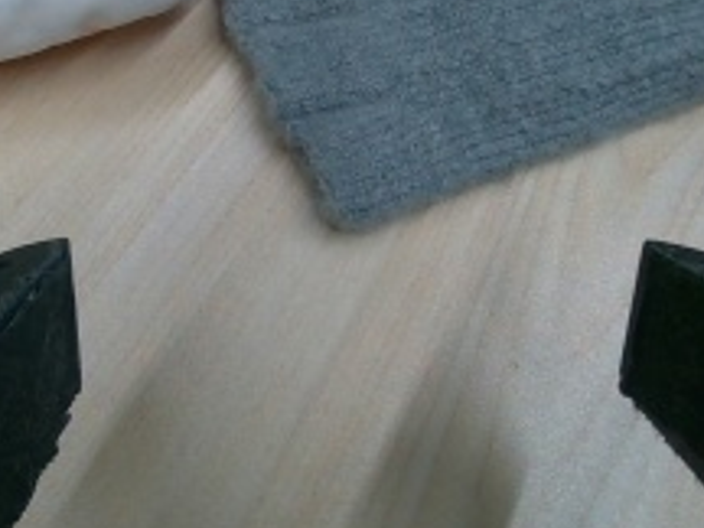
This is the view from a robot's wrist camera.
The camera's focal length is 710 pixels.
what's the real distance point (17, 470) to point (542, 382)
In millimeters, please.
Approx. 90 mm.
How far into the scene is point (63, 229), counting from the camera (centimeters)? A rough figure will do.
Approx. 13 cm.
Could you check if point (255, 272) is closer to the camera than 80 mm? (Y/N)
N.
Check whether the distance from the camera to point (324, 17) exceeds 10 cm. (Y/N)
Y.
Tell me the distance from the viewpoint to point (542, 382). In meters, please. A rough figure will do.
Approx. 0.13 m.
